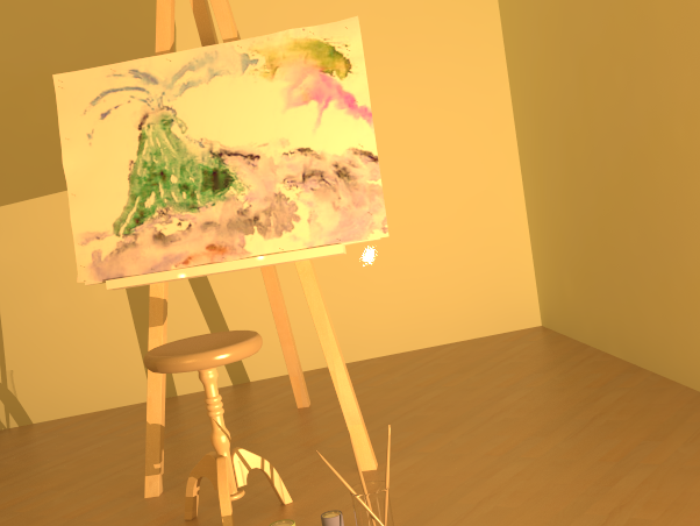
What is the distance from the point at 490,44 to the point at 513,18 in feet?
0.74

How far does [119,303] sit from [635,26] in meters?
2.65

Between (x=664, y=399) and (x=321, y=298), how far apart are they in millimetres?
1262

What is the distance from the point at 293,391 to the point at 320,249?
1.16 m

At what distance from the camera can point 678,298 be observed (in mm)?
3670

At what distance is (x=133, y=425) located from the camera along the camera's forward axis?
4538mm

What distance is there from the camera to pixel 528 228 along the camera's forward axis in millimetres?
5214

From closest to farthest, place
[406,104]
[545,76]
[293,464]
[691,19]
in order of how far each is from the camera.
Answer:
1. [691,19]
2. [293,464]
3. [545,76]
4. [406,104]

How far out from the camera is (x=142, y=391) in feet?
16.4

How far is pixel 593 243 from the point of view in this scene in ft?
14.4

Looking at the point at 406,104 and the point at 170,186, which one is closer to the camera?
the point at 170,186

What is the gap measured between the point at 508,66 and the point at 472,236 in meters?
0.84

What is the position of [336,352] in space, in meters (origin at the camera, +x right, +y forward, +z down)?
(-0.04, 3.37, 0.29)

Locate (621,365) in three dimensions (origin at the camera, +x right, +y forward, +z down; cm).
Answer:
(110, 417, 42)

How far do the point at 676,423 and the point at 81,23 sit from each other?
318 cm

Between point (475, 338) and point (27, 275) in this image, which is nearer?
point (27, 275)

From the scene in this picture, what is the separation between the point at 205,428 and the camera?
168 inches

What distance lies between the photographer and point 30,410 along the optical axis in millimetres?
4912

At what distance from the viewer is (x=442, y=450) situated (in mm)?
3415

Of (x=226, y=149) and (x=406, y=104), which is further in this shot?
(x=406, y=104)

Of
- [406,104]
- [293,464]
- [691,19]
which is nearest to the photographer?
[691,19]

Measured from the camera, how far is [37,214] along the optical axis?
4849 mm

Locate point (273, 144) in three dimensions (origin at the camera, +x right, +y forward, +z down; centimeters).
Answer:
(-25, 339, -38)
